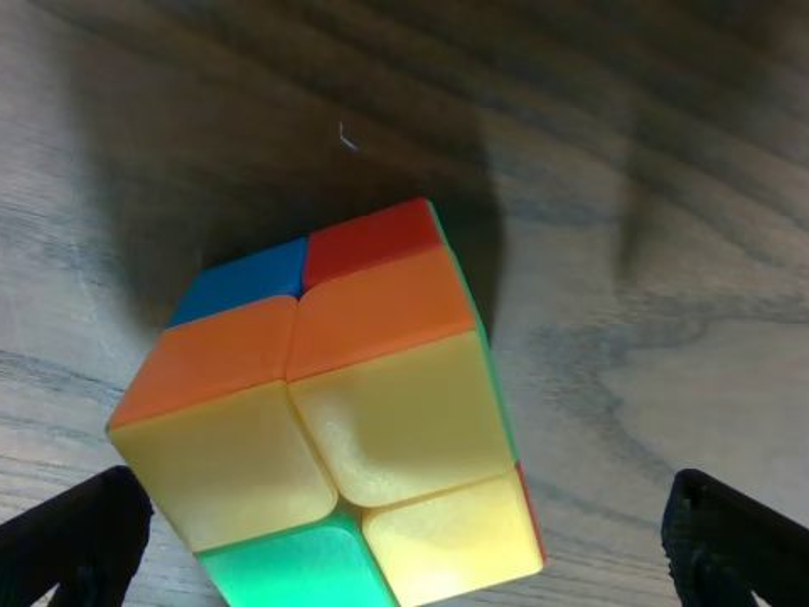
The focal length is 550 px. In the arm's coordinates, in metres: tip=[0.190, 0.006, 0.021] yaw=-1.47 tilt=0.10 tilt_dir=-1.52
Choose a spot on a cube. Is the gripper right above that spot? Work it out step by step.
Cube: pixel (310, 418)
Where the gripper would land: (391, 497)
Error right in the picture: about -0.012 m
Error up in the picture: about 0.026 m
Picture right, in the arm's axes = (cos(yaw), sin(yaw)) = (cos(-1.47), sin(-1.47)) = (0.101, -0.995)
Picture up, in the arm's axes = (-sin(yaw), cos(yaw)) = (0.995, 0.101)
Move = error right * picture right + error up * picture up = -0.012 * (0.101, -0.995) + 0.026 * (0.995, 0.101) = (0.025, 0.015) m
New position = tip + move = (0.190, 0.006) + (0.025, 0.015) = (0.215, 0.021) m
Distance to move = sqrt(0.025^2 + 0.015^2) = 0.029 m
Lined up (within 0.02 m)? 0.029 >= 0.02, so no
